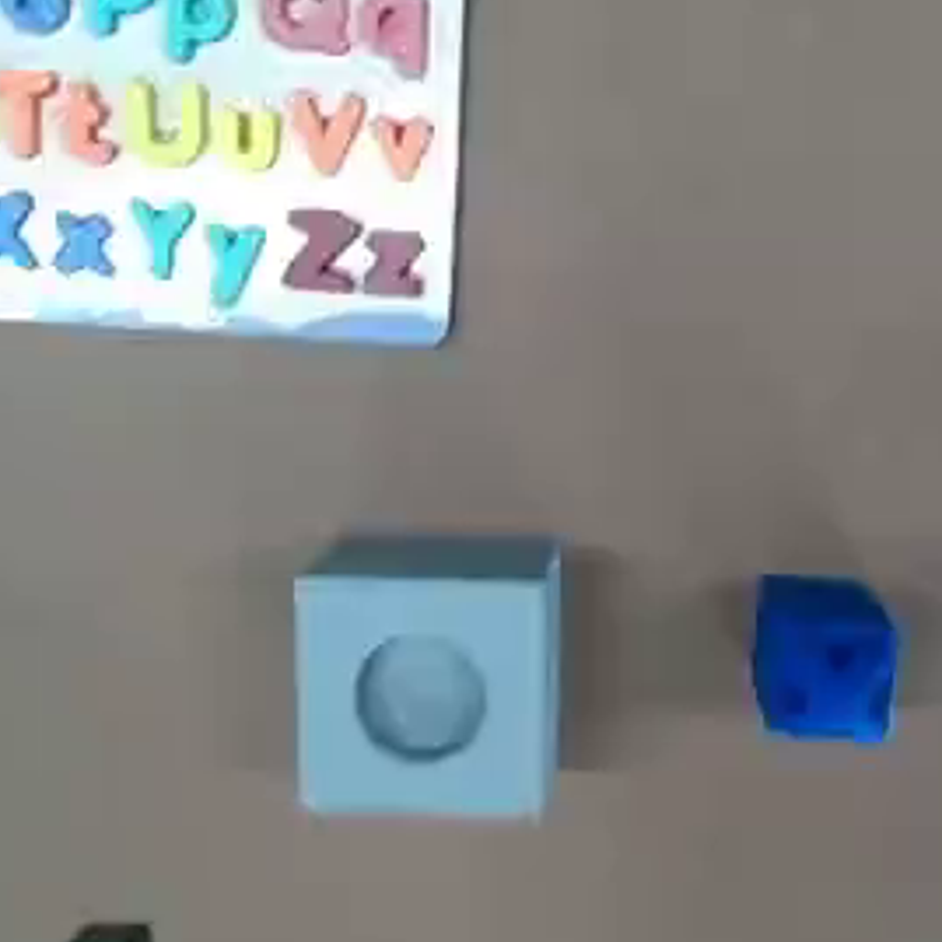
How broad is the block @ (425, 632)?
It measures about 94 millimetres.
